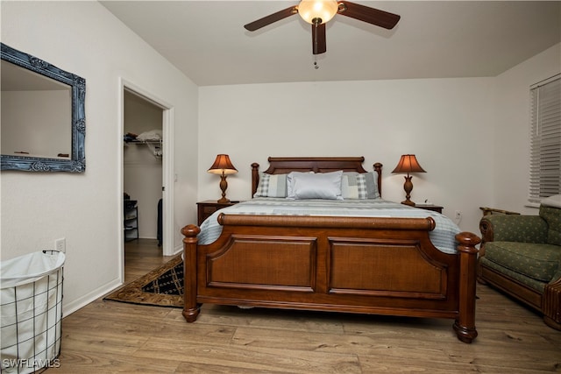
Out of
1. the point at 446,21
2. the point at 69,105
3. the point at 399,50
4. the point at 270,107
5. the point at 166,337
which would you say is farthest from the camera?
the point at 270,107

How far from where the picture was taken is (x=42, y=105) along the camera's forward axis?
1566 millimetres

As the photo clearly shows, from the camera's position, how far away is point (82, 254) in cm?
183

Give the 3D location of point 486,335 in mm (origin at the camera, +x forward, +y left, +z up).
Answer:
(1494, -1281, -920)

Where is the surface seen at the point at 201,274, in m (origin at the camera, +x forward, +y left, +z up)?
(1.60, 0.53, -0.58)

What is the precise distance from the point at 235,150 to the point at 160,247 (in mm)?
1770

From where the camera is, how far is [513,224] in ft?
7.21

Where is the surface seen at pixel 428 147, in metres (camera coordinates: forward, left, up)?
(3.36, -2.06, 0.55)

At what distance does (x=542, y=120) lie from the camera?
8.75 feet

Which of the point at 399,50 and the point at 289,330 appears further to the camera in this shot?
the point at 399,50

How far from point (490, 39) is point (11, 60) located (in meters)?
3.83

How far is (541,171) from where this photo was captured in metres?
2.66

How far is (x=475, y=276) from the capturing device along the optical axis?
53.9 inches

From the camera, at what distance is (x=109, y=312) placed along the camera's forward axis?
5.66 feet

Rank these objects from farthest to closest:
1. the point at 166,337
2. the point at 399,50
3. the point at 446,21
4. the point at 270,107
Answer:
1. the point at 270,107
2. the point at 399,50
3. the point at 446,21
4. the point at 166,337

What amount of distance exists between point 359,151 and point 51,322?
11.2 ft

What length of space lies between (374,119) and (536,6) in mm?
1729

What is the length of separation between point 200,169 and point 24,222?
2.35m

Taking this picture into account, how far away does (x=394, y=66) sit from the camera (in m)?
2.97

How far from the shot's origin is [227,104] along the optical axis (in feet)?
12.0

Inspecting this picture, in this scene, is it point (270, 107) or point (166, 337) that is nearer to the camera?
point (166, 337)

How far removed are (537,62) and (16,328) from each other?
191 inches

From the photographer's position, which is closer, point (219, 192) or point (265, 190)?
point (265, 190)
